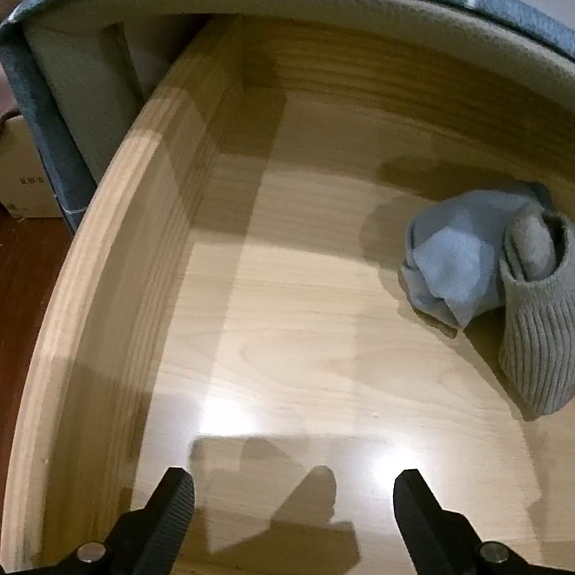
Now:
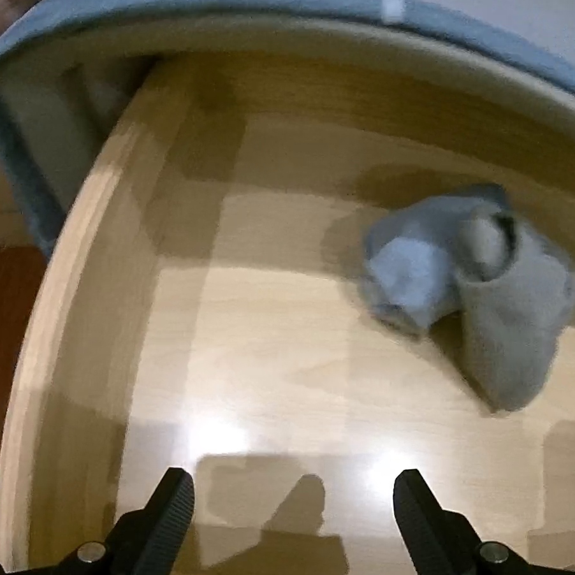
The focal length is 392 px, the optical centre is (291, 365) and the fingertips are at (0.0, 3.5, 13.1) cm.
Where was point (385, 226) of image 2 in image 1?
[431, 217]
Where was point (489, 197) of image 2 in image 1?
[533, 197]
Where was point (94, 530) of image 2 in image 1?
[109, 513]
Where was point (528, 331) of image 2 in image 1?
[567, 335]
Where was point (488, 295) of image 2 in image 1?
[533, 296]
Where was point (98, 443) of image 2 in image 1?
[119, 422]
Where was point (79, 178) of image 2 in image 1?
[113, 144]
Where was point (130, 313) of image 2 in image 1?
[159, 288]
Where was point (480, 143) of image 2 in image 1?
[523, 140]
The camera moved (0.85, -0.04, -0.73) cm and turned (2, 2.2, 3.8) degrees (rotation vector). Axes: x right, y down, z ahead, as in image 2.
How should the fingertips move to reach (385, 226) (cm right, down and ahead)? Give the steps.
Match in image 1: (431, 217)
Lens distortion: too large to triangulate
Depth by eye ≈ 17.4 cm
Right of the camera ≈ 4.5 cm
Down from the camera ≈ -6.6 cm
From the fingertips = (right, down, depth) - fingertips = (4.5, -6.6, 17.4) - (0.0, 3.5, 13.1) = (4.5, -10.1, 4.3) cm
Would the fingertips close on that exact spot? no
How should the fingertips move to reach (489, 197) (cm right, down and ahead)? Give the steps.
Match in image 1: (533, 197)
Lens distortion: too large to triangulate
Depth by eye ≈ 17.4 cm
Right of the camera ≈ 10.4 cm
Down from the camera ≈ -8.9 cm
From the fingertips = (right, down, depth) - fingertips = (10.4, -8.9, 17.4) - (0.0, 3.5, 13.1) = (10.4, -12.4, 4.3) cm
Would the fingertips close on that exact spot? no
